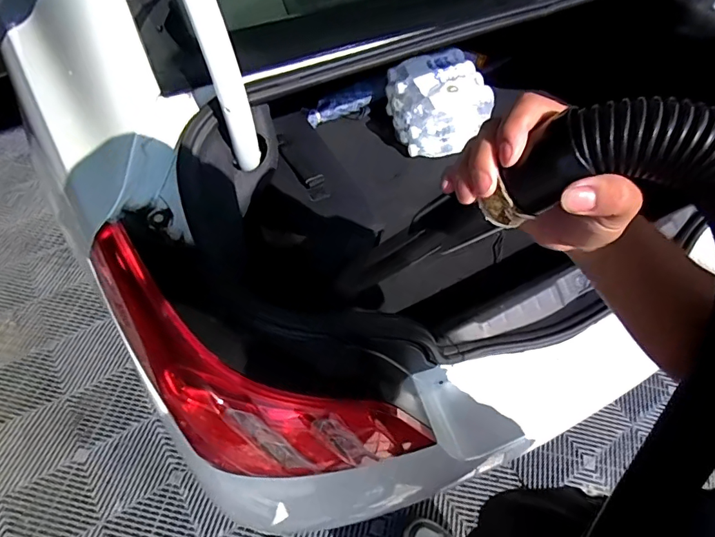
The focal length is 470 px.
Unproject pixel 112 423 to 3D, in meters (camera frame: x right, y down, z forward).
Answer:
(-0.755, 0.482, 1.510)

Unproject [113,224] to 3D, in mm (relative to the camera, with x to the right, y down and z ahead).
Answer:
(-330, -59, 661)

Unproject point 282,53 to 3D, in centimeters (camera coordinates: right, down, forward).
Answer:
(-14.2, -41.1, 90.9)

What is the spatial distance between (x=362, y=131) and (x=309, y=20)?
24.53 inches

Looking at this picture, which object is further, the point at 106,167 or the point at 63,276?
the point at 63,276

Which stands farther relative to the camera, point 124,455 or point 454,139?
point 124,455

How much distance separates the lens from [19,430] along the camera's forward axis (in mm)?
1527

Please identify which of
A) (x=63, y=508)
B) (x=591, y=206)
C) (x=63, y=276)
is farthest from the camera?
(x=63, y=276)

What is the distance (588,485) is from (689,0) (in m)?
1.349

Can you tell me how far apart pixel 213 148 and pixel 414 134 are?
73.4 centimetres

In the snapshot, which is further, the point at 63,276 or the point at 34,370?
the point at 63,276

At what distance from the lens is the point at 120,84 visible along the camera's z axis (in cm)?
66.5

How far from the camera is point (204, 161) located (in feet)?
2.168

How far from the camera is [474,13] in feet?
2.854

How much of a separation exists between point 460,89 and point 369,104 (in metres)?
0.320

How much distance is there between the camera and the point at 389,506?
861 mm

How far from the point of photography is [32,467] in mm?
1452

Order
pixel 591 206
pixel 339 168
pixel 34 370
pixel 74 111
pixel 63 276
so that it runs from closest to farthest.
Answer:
pixel 591 206 < pixel 74 111 < pixel 339 168 < pixel 34 370 < pixel 63 276

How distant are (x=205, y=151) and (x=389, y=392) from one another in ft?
1.480

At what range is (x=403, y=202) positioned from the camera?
119.1cm

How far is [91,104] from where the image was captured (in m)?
0.694

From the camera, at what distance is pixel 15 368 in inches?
65.69

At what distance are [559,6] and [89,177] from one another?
32.18 inches
